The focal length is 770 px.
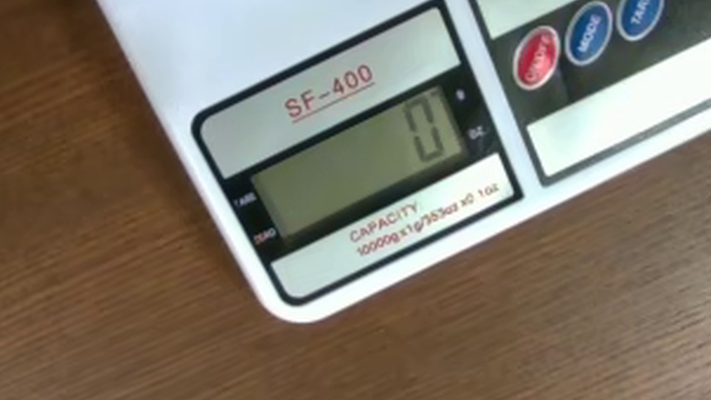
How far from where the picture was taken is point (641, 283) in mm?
220

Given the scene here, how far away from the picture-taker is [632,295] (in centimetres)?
22.0

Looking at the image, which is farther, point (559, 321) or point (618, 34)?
point (559, 321)

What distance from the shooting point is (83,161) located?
0.205 m

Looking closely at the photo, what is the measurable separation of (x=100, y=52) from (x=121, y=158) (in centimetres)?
2.8

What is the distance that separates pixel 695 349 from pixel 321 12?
147mm

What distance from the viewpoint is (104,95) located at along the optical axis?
0.203 meters

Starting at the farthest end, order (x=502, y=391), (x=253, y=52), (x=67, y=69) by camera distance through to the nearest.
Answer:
(x=502, y=391), (x=67, y=69), (x=253, y=52)

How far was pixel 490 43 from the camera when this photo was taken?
0.187 m

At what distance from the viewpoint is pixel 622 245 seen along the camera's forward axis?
0.715ft

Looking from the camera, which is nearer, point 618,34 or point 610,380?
point 618,34

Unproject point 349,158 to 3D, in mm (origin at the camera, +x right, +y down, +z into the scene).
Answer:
(-1, -10, 190)

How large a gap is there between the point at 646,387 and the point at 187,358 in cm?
13.5

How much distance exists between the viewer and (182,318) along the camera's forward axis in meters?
0.212

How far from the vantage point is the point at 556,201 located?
0.655ft

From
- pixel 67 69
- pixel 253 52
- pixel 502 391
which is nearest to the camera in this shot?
pixel 253 52

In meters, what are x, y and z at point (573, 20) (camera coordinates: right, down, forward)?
(0.054, -0.044, 0.188)

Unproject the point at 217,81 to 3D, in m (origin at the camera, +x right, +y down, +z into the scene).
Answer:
(-0.032, -0.028, 0.182)

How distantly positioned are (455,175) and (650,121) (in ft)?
0.174

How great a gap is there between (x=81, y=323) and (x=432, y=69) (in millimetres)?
117

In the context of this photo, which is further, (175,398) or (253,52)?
(175,398)

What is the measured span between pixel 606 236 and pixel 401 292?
6.1 centimetres

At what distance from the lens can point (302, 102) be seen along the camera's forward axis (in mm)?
185
